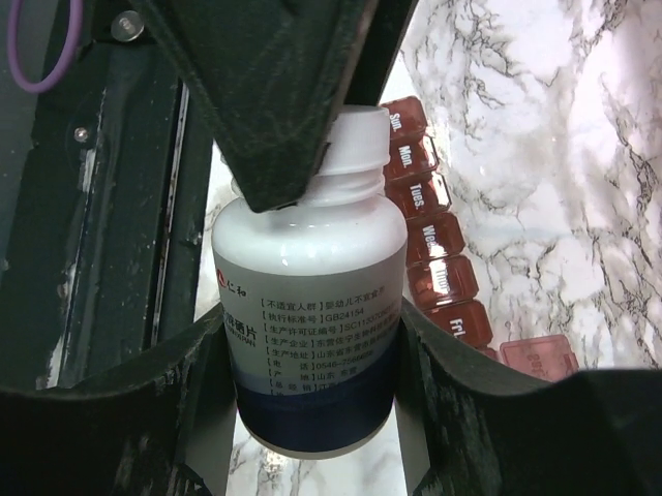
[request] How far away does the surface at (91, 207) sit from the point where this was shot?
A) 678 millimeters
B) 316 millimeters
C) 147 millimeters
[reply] B) 316 millimeters
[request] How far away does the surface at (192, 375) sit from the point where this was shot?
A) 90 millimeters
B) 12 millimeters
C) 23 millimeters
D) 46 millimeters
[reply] A) 90 millimeters
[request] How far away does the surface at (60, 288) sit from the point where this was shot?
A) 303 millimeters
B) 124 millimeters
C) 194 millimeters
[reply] A) 303 millimeters
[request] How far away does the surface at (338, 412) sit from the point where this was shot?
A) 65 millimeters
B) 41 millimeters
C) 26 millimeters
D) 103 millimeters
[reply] D) 103 millimeters
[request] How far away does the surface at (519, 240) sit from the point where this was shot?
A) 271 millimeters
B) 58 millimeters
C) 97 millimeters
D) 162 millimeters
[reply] A) 271 millimeters
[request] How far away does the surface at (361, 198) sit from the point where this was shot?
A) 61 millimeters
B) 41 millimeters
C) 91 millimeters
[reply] C) 91 millimeters
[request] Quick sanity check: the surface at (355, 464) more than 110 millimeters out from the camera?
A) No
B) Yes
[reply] B) Yes
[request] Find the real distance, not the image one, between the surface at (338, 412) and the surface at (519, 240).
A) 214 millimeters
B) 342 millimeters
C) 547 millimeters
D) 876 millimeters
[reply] A) 214 millimeters
